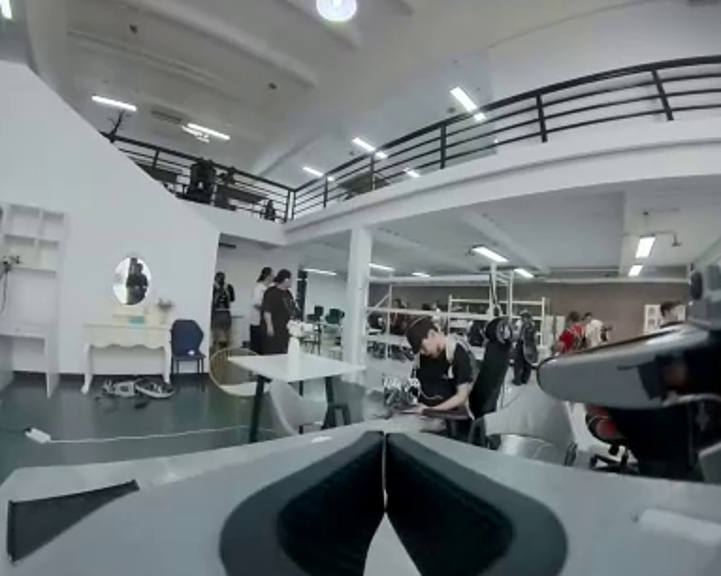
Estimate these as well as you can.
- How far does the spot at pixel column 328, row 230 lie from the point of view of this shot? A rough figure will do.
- 484cm.
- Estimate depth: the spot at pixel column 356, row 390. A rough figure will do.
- 390cm.
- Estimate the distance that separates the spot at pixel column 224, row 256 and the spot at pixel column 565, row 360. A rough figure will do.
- 629cm.
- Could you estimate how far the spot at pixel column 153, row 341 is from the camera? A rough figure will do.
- 290cm.
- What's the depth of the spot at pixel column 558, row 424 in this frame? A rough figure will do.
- 111cm.
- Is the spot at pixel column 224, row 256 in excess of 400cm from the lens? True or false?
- True.
